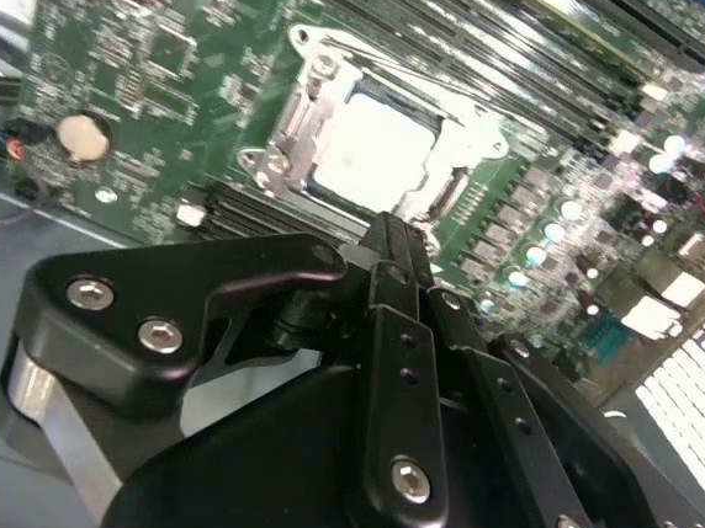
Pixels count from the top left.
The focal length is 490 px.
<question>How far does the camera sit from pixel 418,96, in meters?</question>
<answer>0.205 meters</answer>
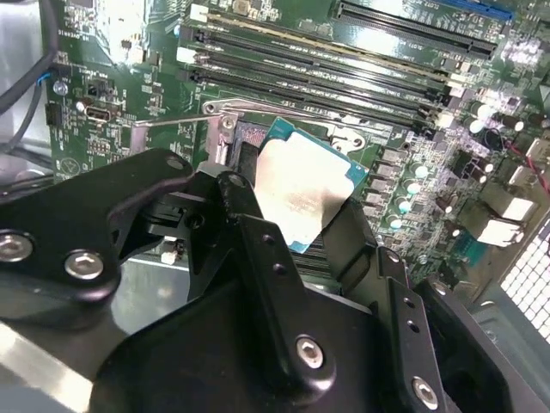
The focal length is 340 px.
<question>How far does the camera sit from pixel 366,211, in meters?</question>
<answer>0.236 meters</answer>
